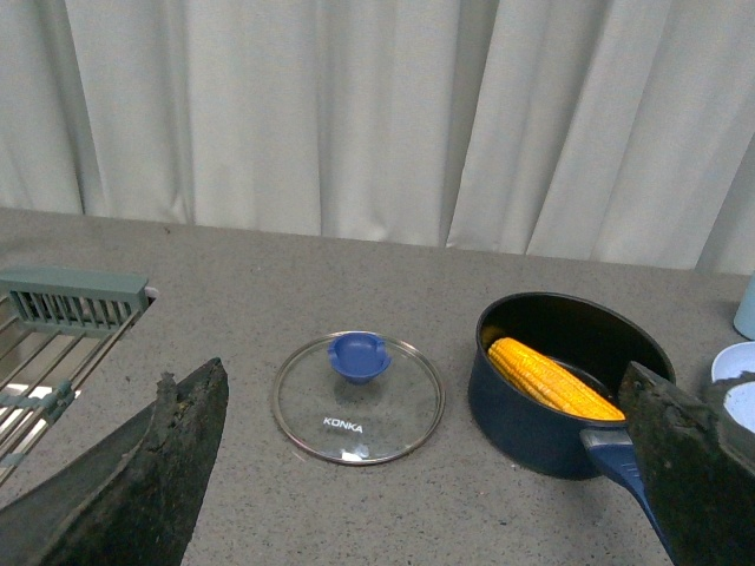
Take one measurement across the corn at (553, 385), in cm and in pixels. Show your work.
Actual size: about 13.0 cm
Edges: (489, 348), (612, 420)
Size in the image = sqrt((612 - 489)^2 + (420 - 348)^2) = 143 px
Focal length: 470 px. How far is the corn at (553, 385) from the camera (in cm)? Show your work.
Depth = focal length * actual size / size in the image = 470 * 13.0 / 143 = 42.7 cm
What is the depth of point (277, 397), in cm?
45.4
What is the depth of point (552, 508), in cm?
37.9
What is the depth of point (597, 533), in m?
0.363
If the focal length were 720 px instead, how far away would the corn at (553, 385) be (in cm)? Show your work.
Depth = focal length * actual size / size in the image = 720 * 13.0 / 143 = 65.5 cm
